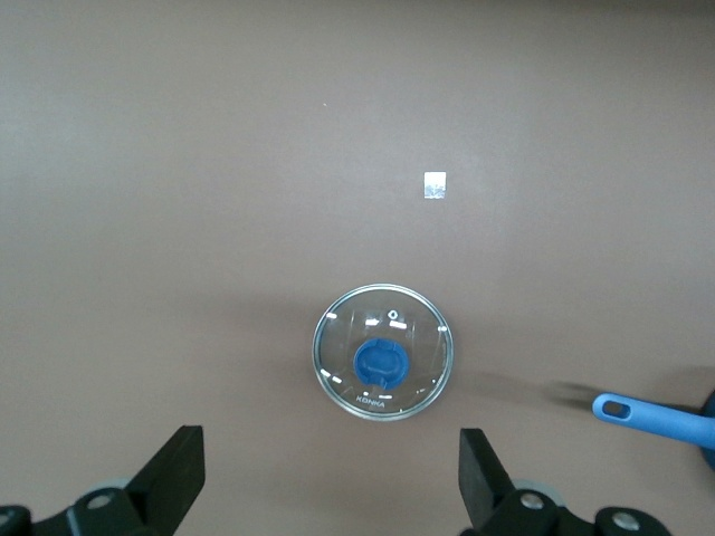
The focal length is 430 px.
### Can you confirm whether the lid is wider than 9.2 centimetres?
Yes.

### In camera terms, the target is the small pale tag at (436, 188): what left/right, up/down and forward/back move should the lid at (384, 351) make to get there?
Right: 6.1 centimetres, up: 19.0 centimetres, forward: 0.4 centimetres.

